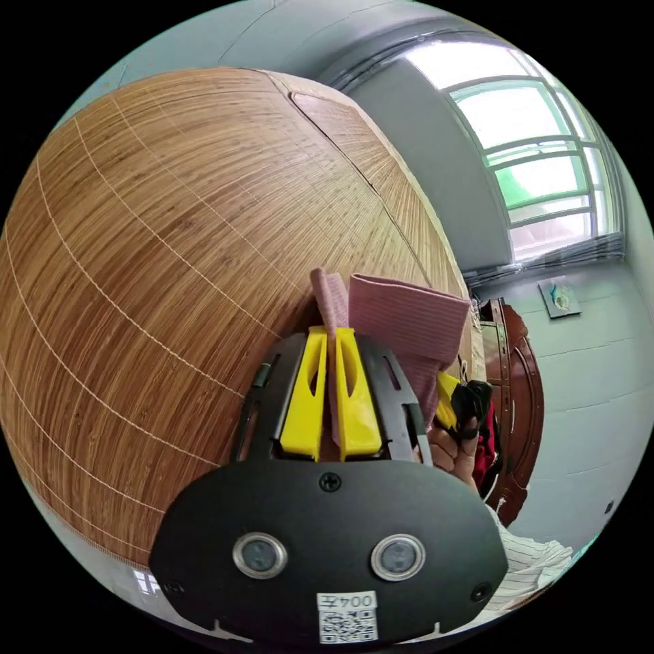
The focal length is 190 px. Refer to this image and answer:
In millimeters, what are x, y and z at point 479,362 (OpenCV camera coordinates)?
(1725, 333, 1785)

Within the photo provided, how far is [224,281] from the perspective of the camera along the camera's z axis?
0.206 m

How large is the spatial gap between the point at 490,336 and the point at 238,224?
2913mm

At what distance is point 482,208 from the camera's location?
1.768 m

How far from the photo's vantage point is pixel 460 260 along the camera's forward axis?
101.86 inches

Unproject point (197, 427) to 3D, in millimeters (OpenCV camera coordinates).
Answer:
(-140, 101, 161)

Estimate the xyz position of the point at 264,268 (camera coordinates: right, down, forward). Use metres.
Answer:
(-0.088, -0.089, 0.246)

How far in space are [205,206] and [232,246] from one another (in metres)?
0.073

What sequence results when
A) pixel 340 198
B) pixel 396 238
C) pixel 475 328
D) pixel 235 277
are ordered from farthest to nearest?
pixel 475 328 → pixel 396 238 → pixel 340 198 → pixel 235 277

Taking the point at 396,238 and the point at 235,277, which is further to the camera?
the point at 396,238

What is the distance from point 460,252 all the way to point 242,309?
11.127ft

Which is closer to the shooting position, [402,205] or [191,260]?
[191,260]

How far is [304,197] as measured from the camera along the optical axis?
0.314 m

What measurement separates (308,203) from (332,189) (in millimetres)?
117

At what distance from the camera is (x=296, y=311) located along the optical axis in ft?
0.895

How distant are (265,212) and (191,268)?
0.147 m

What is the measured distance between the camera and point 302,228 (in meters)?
0.302

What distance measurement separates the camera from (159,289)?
15.3cm

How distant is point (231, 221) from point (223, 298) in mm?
113

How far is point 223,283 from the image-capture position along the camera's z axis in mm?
205

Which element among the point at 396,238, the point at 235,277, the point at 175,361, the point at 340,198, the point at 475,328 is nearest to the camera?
the point at 175,361

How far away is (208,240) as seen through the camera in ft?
0.637
